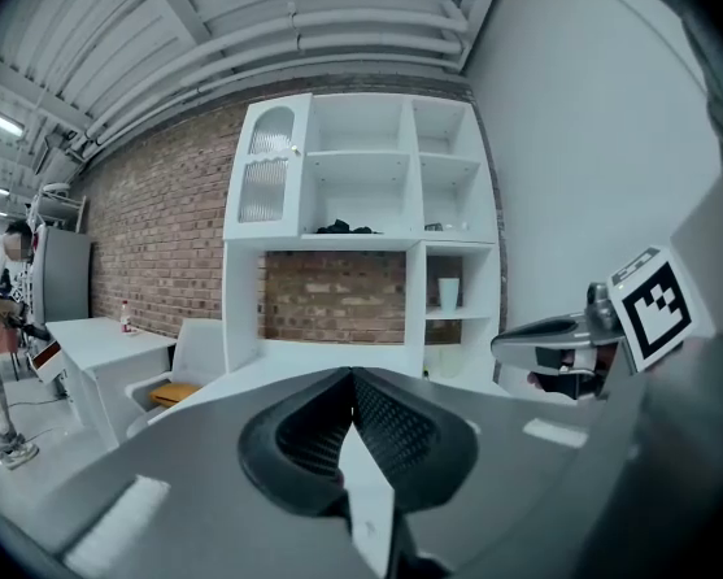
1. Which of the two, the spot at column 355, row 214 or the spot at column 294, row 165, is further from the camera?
In this photo, of the spot at column 355, row 214 and the spot at column 294, row 165, the more distant one is the spot at column 355, row 214.
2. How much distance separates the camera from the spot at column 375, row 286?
From the look of it, the spot at column 375, row 286 is 0.939 m from the camera.
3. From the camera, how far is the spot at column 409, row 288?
The distance from the camera to the spot at column 409, row 288 is 0.793 m.
